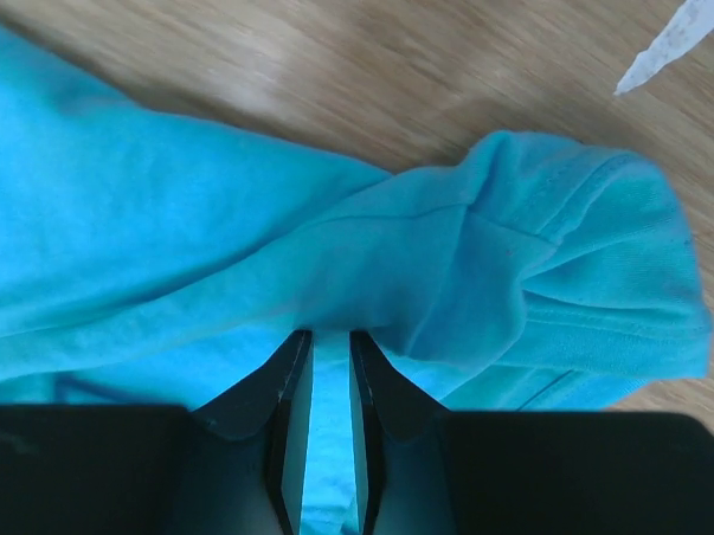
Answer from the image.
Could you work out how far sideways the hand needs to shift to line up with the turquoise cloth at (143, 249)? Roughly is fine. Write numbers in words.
five centimetres left

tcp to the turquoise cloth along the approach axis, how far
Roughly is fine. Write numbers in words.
one centimetre

